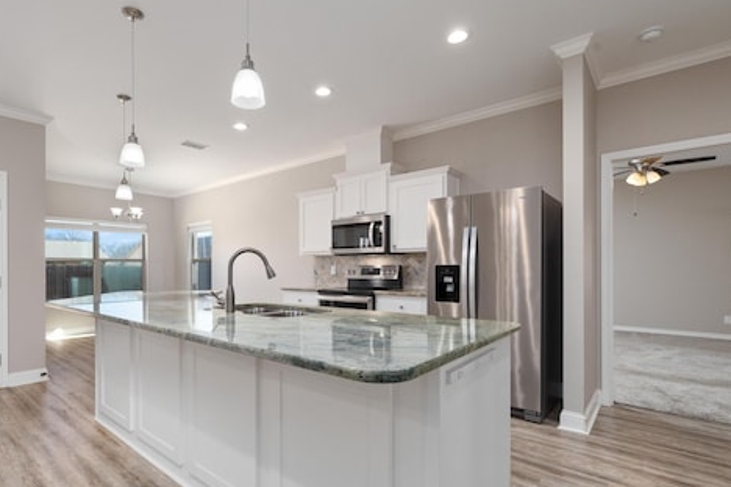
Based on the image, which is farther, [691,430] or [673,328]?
[673,328]

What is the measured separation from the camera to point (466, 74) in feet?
11.3

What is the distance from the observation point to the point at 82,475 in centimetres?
194

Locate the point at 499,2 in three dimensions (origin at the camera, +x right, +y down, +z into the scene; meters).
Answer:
(0.77, -1.44, 2.58)

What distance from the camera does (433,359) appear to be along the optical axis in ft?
3.46

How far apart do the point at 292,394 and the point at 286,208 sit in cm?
472

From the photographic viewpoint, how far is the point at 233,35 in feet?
8.74

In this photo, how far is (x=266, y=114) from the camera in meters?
4.06

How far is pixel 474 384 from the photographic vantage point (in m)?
1.38

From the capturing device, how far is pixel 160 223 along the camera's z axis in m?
7.57

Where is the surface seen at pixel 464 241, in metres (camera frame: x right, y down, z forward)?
(0.79, -0.01, 3.40)

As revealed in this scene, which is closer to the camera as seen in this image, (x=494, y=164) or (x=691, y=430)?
(x=691, y=430)

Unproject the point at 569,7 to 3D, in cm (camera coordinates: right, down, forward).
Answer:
(121, -143, 268)

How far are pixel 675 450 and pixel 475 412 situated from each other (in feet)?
7.13

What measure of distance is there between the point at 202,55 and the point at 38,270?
111 inches

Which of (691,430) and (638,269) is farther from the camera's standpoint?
(638,269)

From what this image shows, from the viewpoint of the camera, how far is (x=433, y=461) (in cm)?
112

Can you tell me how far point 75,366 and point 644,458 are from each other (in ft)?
17.8

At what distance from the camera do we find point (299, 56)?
9.87 feet

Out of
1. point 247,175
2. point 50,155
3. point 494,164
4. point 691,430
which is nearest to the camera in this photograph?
point 691,430

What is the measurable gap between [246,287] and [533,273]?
15.2ft

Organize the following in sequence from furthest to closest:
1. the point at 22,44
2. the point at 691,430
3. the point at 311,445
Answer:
the point at 691,430, the point at 22,44, the point at 311,445

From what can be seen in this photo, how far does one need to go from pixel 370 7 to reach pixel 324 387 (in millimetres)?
2274
